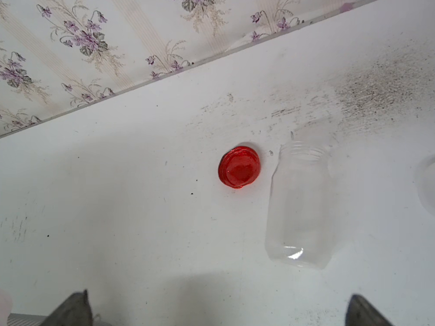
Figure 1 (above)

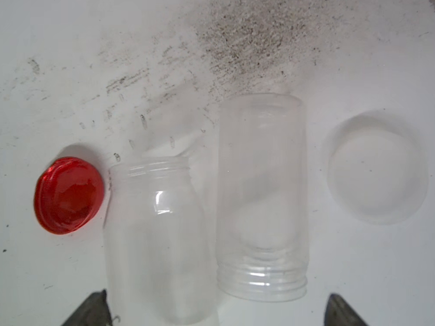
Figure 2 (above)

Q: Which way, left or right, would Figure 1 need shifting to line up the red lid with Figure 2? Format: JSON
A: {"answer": "left"}
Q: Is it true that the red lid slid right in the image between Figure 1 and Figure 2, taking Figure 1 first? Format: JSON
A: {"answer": "no"}
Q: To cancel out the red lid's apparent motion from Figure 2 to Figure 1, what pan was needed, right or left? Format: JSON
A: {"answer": "right"}
